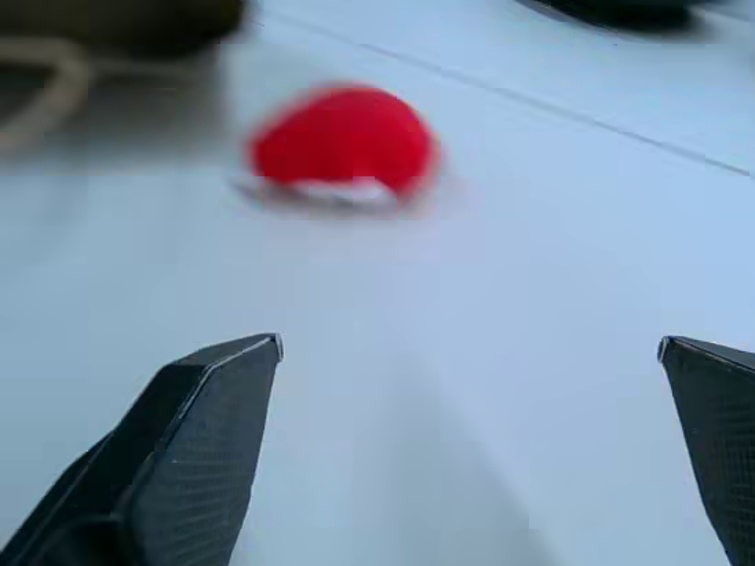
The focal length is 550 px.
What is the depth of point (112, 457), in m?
0.060
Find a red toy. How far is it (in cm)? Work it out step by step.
Pixel: (350, 143)
Edges: (259, 131), (432, 153)
Size in the image = √((432 − 259)² + (153 − 131)²) = 174 px
True size ≈ 7.0 cm
Distance = focal length × true size ÷ size in the image = 550 × 7.0 ÷ 174 = 22.1 cm
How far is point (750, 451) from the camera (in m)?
0.073
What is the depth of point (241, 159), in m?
0.237
